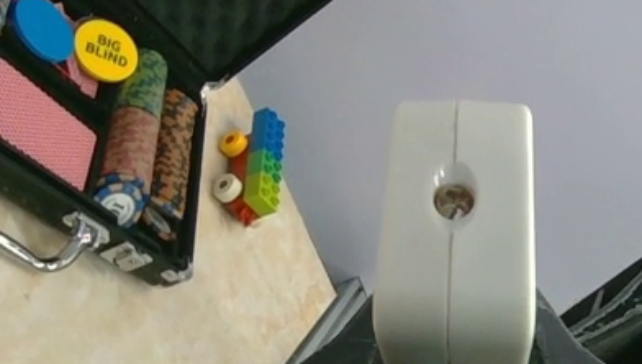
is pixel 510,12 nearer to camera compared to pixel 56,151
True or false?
false
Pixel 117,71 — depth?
roughly 0.609 m
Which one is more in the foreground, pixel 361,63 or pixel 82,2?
pixel 82,2
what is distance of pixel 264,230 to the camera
roughly 0.803 m
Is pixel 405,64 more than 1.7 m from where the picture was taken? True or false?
false
